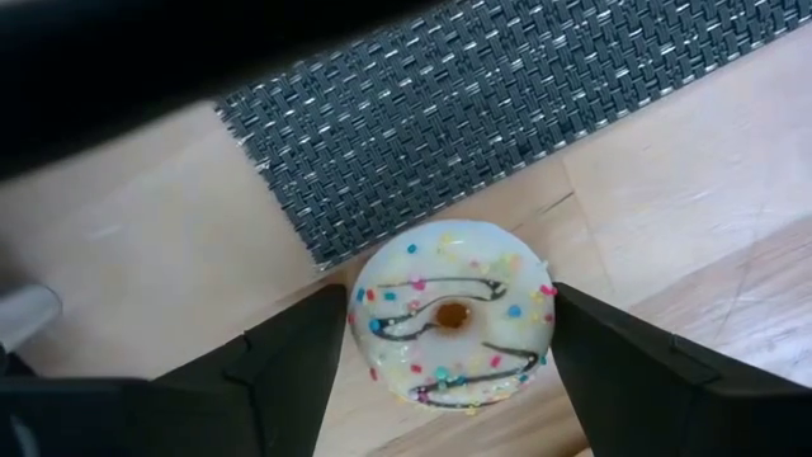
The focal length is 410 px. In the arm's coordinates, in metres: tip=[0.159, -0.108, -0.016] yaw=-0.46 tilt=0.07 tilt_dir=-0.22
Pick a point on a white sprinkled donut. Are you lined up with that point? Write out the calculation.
White sprinkled donut: pixel (453, 331)
Going straight down, the gripper lands at: (446, 304)
Offset right in the image ≈ -0.002 m
Offset up in the image ≈ 0.004 m
Image right, in the arm's axes = (cos(yaw), sin(yaw)) = (cos(-0.46), sin(-0.46)) = (0.896, -0.444)
Image up, in the arm's axes = (-sin(yaw), cos(yaw)) = (0.444, 0.896)
Move = offset right · image right + offset up · image up = -0.002 · (0.896, -0.444) + 0.004 · (0.444, 0.896) = (0.000, 0.004) m
Target = tip + move = (0.159, -0.108) + (0.000, 0.004) = (0.159, -0.104) m
Distance to move = √(0.000² + 0.004²) = 0.004 m
Lined up (within 0.02 m)? 0.004 < 0.02, so yes
